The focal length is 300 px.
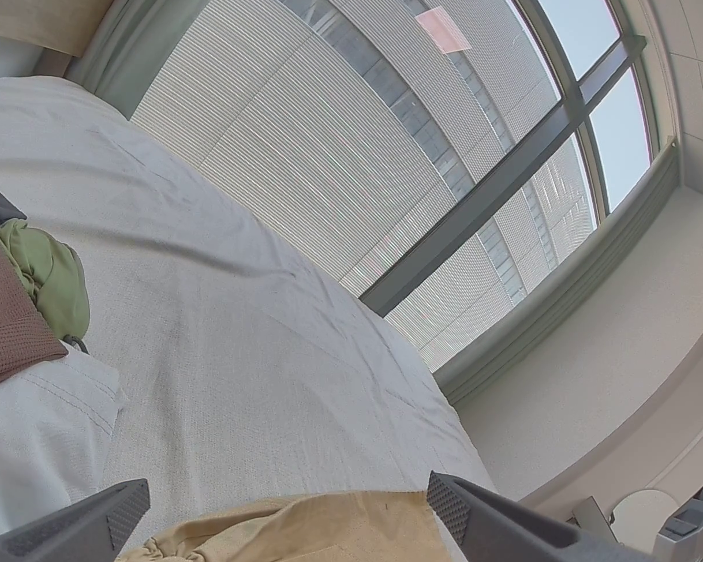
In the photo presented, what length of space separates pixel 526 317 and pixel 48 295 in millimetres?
2070

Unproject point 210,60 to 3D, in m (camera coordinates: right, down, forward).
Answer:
(-0.439, -0.799, 0.867)

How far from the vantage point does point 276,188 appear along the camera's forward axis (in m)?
1.162

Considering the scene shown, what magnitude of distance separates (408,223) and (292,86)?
0.795 meters

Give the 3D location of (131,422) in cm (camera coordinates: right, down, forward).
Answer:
(-16.3, 10.4, 16.8)

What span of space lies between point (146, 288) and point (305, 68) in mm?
1078

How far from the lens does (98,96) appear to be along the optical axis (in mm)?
671

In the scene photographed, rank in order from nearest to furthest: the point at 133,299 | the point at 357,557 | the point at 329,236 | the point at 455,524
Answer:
the point at 455,524
the point at 357,557
the point at 133,299
the point at 329,236

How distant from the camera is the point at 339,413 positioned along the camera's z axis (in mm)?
435

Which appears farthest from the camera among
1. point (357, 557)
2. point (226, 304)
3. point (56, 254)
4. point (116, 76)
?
point (116, 76)

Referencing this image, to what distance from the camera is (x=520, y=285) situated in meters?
1.836

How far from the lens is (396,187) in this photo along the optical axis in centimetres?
137.3

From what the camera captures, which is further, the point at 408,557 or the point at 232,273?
the point at 232,273

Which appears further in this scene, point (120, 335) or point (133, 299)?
point (133, 299)

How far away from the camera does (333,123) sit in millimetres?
1142

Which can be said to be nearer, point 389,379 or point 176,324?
point 176,324

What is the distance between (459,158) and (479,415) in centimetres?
157.6

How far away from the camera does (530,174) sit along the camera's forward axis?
1.415 m

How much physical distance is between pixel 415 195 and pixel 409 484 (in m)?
1.252

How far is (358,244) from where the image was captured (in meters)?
1.424

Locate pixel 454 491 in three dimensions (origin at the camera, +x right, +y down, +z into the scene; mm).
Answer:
(34, 61, 76)

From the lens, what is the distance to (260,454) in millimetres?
249

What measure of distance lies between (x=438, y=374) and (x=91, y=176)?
1.923 m
